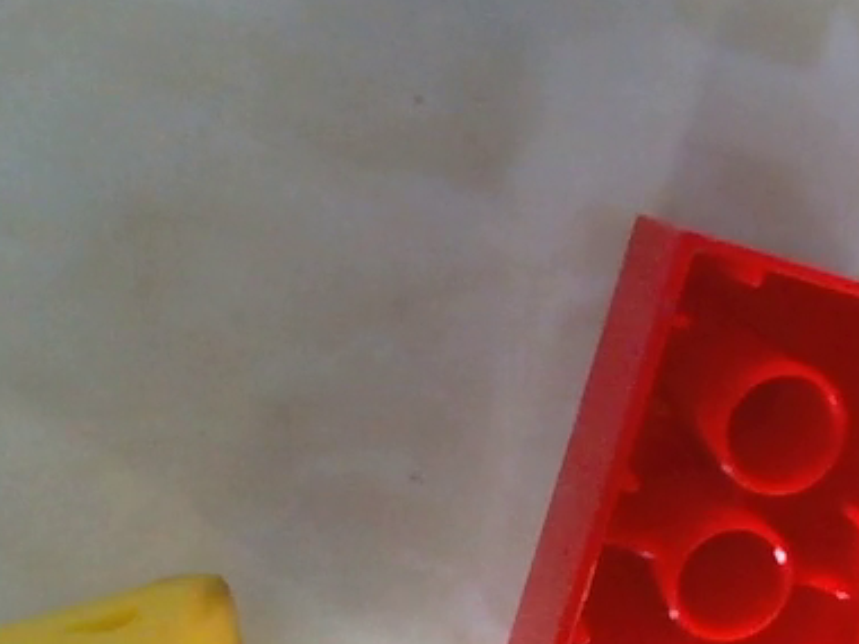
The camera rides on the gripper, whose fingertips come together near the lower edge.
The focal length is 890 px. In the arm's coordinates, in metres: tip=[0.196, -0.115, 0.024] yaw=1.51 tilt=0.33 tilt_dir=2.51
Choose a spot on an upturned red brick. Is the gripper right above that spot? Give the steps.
Upturned red brick: pixel (731, 520)
Going straight down, the gripper lands at: (564, 625)
Gap right in the image ≈ 0.016 m
Gap up in the image ≈ 0.012 m
Image right, in the arm's axes = (cos(yaw), sin(yaw)) = (cos(1.51), sin(1.51)) = (0.061, 0.998)
Image up, in the arm's axes = (-sin(yaw), cos(yaw)) = (-0.998, 0.061)
Move = gap right × image right + gap up × image up = 0.016 × (0.061, 0.998) + 0.012 × (-0.998, 0.061) = (-0.011, 0.017) m
Target = tip + move = (0.196, -0.115) + (-0.011, 0.017) = (0.185, -0.098) m
Length of the move = √((-0.011)² + 0.017²) = 0.02025 m
Lined up (within 0.02 m)? 0.02025 ≥ 0.02, so no
